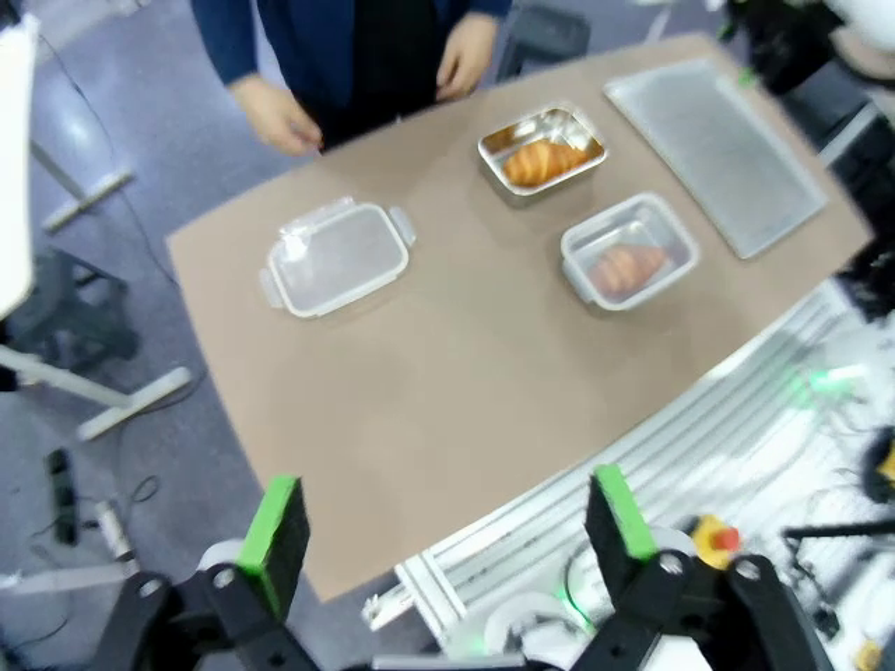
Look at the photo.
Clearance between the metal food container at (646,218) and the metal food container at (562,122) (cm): 6
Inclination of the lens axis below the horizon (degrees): 72
